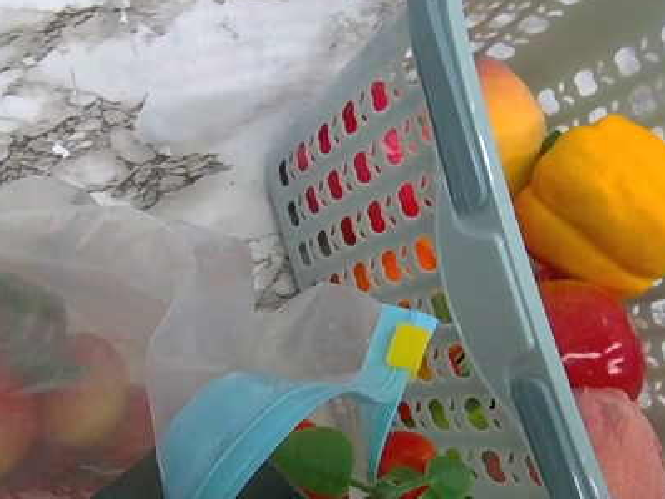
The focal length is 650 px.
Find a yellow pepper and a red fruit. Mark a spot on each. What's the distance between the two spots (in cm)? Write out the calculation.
Yellow pepper: at (614, 210), depth ≈ 29.5 cm
Red fruit: at (596, 338), depth ≈ 28.9 cm
Gap across the image ≈ 5.9 cm
Depth gap = 29.5 - 28.9 = 0.6 cm
Total distance = sqrt(gap across the image^2 + depth gap^2) = sqrt(5.9^2 + 0.6^2) = 5.9 cm
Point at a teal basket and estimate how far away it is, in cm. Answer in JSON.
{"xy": [625, 19], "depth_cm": 31.7}
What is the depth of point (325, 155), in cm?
30.1
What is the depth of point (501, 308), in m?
0.212
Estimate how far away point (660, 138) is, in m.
0.313
